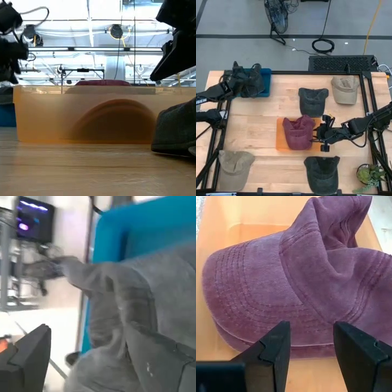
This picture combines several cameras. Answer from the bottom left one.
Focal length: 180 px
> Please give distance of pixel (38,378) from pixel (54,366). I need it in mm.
2276 mm
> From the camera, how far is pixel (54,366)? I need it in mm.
2116 mm
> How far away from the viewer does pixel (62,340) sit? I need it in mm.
1995 mm
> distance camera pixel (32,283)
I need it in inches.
99.8 in
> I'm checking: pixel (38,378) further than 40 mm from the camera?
yes
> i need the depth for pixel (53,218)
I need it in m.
2.200 m
